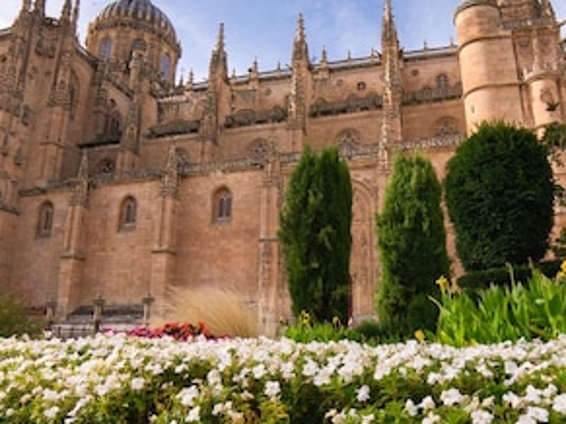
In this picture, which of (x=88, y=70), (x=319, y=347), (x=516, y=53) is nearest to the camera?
(x=319, y=347)

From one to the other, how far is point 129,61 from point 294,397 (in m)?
45.0

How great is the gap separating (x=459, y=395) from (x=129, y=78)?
42.8 metres

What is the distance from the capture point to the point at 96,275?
2663cm

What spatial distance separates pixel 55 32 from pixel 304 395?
116 feet

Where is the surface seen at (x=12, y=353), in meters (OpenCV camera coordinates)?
(-3.20, 1.70, 6.44)

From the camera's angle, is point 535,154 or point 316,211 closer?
point 535,154

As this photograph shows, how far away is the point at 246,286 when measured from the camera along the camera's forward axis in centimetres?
2393

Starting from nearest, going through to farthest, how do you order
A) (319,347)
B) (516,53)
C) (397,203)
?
(319,347)
(397,203)
(516,53)

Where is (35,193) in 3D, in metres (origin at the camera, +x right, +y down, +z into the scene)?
(-13.41, -1.03, 29.44)

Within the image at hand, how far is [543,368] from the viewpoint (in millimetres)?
3175

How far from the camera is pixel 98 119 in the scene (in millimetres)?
35281

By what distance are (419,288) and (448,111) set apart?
2003 centimetres

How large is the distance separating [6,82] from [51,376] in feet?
99.0

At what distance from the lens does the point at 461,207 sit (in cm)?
917

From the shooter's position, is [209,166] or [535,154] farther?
[209,166]

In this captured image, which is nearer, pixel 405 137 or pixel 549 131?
pixel 549 131

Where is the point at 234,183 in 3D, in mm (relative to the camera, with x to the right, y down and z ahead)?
(-2276, -1419, 25522)

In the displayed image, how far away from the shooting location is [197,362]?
4.70 m

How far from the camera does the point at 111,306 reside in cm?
2577

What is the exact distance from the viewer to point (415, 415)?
10.1 feet

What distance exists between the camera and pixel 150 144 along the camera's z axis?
107 ft

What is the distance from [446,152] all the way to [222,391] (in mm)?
19430
